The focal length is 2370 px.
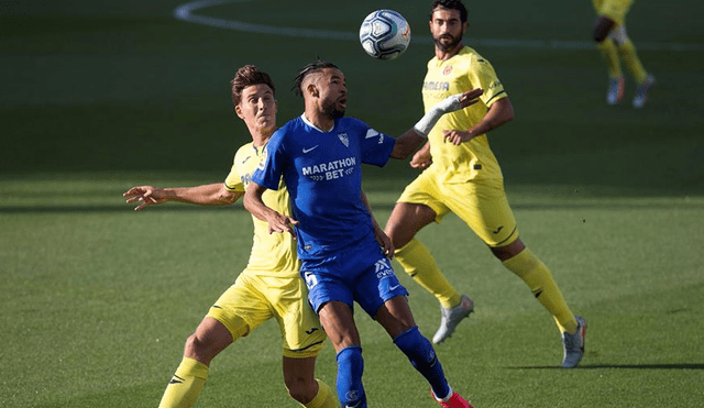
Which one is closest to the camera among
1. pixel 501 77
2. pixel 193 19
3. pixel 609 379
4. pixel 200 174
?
pixel 609 379

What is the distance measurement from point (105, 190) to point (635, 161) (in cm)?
755

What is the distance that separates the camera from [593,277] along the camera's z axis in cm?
2180

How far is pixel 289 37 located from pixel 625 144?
68.2ft

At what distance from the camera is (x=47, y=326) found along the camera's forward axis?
62.5 feet

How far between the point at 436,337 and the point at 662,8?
1844 inches

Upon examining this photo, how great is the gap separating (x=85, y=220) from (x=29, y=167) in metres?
6.35

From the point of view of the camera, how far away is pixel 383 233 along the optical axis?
45.9 feet

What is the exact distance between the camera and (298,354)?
1371cm

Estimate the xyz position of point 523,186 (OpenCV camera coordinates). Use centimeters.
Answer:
(218, -22, 3019)

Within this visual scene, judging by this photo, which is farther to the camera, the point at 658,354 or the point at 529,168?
the point at 529,168

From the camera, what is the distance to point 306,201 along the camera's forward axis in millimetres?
13500

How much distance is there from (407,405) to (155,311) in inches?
187

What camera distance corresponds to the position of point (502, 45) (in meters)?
51.7

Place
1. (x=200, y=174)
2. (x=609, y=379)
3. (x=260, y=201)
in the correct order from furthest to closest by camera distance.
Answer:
1. (x=200, y=174)
2. (x=609, y=379)
3. (x=260, y=201)

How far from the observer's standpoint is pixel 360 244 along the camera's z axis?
1360cm

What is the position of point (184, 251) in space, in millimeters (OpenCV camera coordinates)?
(-1698, 479, 24031)

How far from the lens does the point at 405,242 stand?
18.4 meters

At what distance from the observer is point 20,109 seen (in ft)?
132

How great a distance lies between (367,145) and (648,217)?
13.0m

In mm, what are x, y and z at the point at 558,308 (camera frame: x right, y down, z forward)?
(1522, 771, 17516)

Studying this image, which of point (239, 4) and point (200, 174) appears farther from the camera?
point (239, 4)

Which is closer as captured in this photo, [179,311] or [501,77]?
[179,311]
